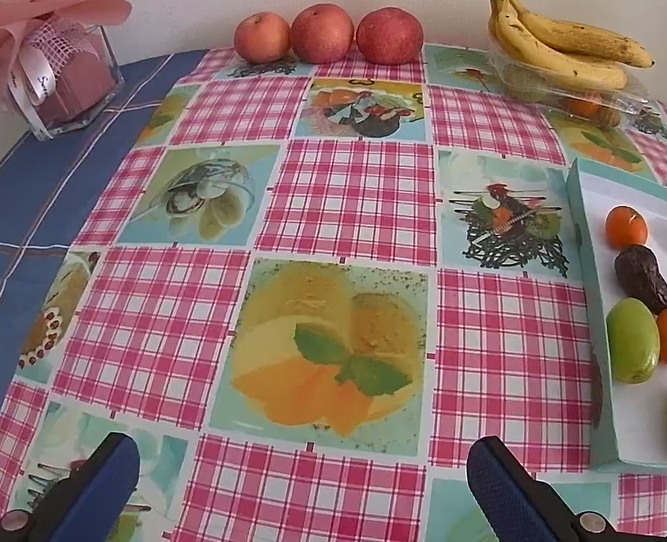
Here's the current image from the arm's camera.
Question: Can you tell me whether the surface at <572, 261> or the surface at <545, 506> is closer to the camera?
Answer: The surface at <545, 506>.

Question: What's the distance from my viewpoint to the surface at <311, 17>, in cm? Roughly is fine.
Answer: 38 centimetres.

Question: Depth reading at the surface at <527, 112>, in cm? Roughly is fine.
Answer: 35 centimetres.

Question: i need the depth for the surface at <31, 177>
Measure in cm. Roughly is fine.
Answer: 36 centimetres.

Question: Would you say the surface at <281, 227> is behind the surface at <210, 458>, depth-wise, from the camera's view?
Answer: Yep.

